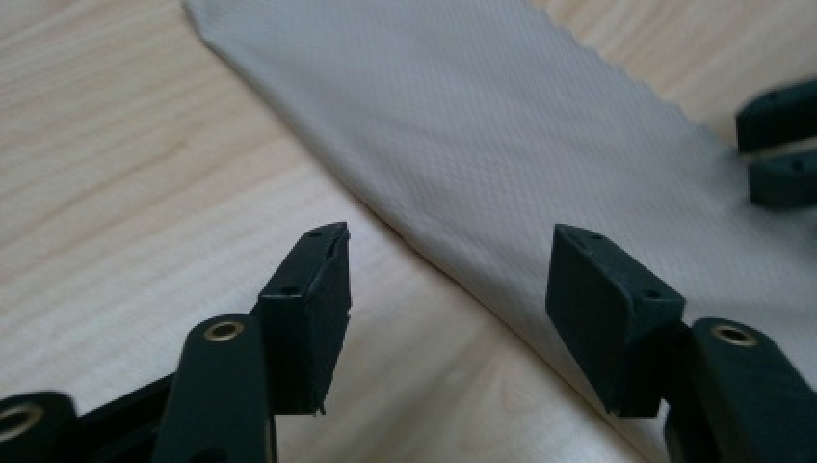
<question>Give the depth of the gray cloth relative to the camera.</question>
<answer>Around 15.6 centimeters.</answer>
